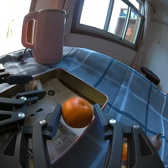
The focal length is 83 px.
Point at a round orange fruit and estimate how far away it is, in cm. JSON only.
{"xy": [77, 112], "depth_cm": 9.6}
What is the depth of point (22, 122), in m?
0.064
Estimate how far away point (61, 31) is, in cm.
27.0
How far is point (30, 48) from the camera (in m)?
0.289
